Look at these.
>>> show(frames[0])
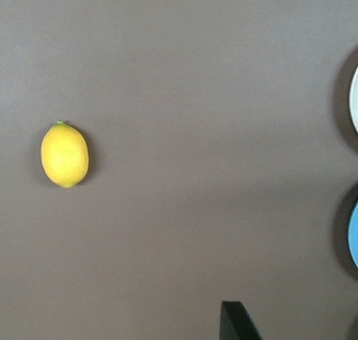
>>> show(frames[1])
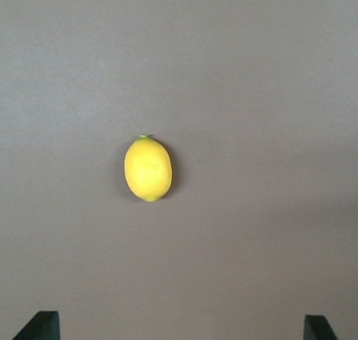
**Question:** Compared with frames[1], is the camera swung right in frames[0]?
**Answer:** yes

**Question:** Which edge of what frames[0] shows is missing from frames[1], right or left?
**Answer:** right

